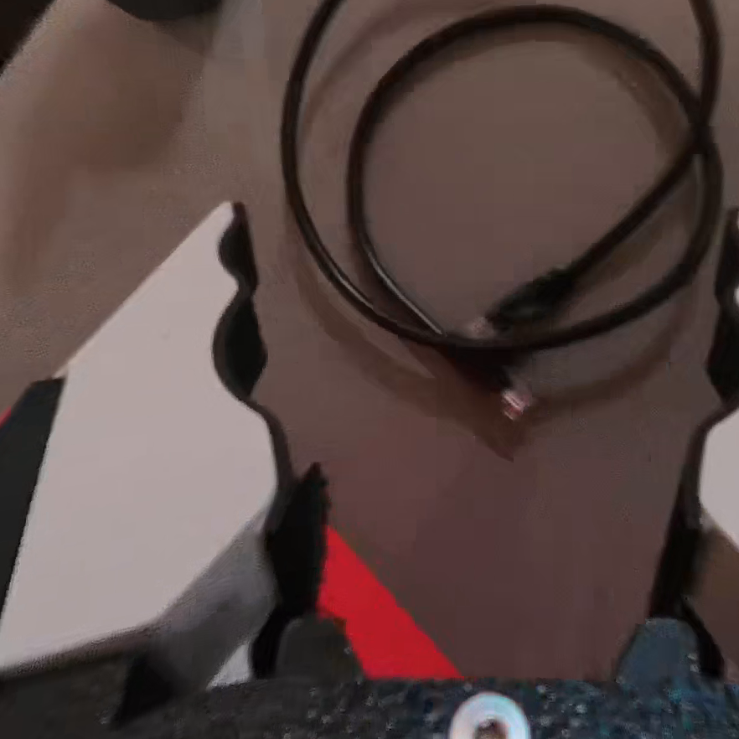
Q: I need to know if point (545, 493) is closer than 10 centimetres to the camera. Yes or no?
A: no
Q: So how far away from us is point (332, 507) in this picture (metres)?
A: 0.276 metres from the camera.
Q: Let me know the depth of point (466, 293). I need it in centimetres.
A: Close to 25.2 centimetres.
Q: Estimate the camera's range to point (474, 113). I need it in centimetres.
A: Estimated at 24.7 centimetres.
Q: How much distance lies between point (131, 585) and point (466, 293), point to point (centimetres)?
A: Approximately 19.6 centimetres.
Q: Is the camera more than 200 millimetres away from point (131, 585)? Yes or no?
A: no
